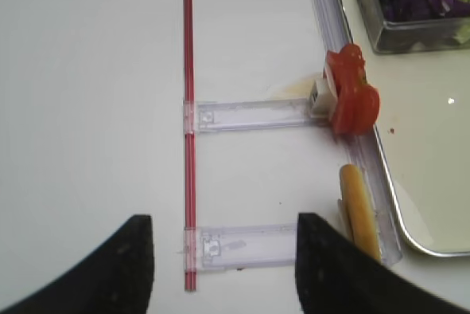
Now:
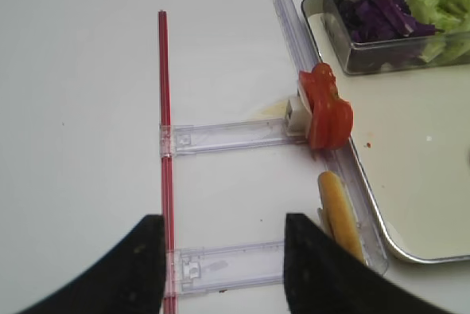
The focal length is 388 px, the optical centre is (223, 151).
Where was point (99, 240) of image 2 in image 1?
[124, 214]
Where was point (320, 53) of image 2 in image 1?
[350, 28]
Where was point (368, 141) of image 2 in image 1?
[392, 126]
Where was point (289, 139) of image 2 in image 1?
[312, 121]
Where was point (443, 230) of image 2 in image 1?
[459, 221]
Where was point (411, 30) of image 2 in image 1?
[448, 9]
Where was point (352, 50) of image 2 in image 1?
[384, 29]
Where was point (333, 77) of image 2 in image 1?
[363, 61]
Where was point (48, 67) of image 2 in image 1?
[72, 33]
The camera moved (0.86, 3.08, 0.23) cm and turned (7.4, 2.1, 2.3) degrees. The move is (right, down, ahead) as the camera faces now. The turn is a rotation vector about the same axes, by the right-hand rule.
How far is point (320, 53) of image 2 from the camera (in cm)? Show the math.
In image 1: (350, 28)
Lens distortion: small
Corrected for the turn = (350, 28) rotated by (-7.4, -2.1, -2.3) degrees = (327, 78)
Disparity in y = 78 - 53 = 25 px
Pixels from centre = 78 - 151 = -73 px
Depth = (focal length * move down - pixels from centre * move ahead) / disparity = (388 * 3.08 - (-73) * 0.23) / 25 = (1195.04 - (-16.79)) / 25 = 1211.83 / 25 = 48.5 cm
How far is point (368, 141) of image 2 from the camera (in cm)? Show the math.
In image 1: (392, 126)
Lens distortion: small
Corrected for the turn = (392, 126) rotated by (-7.4, -2.1, -2.3) degrees = (375, 170)
Disparity in y = 170 - 141 = 29 px
Pixels from centre = 170 - 151 = 19 px
Depth = (focal length * move down - pixels from centre * move ahead) / disparity = (388 * 3.08 - 19 * 0.23) / 29 = (1195.04 - 4.37) / 29 = 1190.67 / 29 = 41.1 cm
